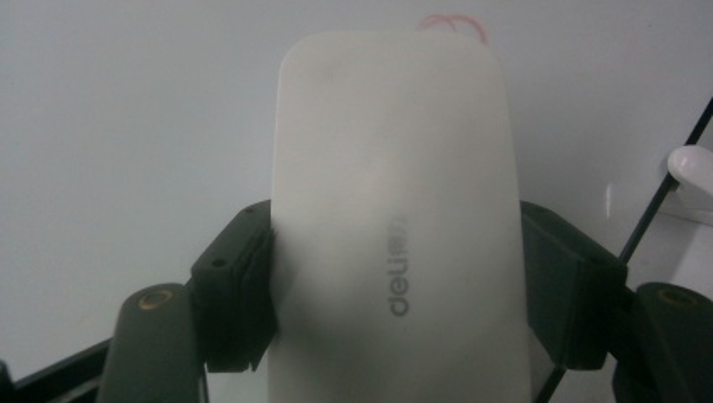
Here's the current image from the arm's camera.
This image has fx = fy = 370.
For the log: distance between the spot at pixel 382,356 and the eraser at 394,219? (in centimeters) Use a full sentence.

The distance of the spot at pixel 382,356 from the eraser at 394,219 is about 3.1 centimeters.

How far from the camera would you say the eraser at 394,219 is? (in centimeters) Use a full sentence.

The eraser at 394,219 lies at roughly 8.7 centimeters from the camera.

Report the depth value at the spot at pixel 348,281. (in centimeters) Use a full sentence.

Measured from the camera, the spot at pixel 348,281 is 8.4 centimeters away.

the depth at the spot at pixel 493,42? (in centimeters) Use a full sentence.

The spot at pixel 493,42 appears at a camera distance of 13.1 centimeters.

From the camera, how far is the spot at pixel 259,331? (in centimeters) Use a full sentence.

The z-distance from the camera to the spot at pixel 259,331 is 7.8 centimeters.

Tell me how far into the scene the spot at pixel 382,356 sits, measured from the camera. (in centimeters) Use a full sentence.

The depth of the spot at pixel 382,356 is 8.1 centimeters.

